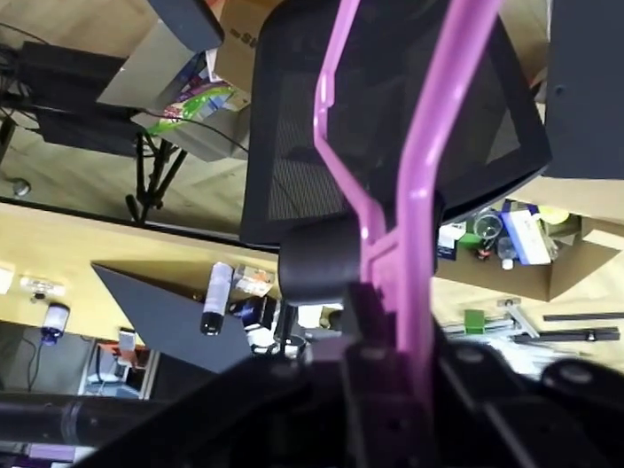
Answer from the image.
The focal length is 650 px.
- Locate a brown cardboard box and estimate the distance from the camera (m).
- column 239, row 55, 1.68m
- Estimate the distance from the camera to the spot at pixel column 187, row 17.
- Somewhere near 1.16m.
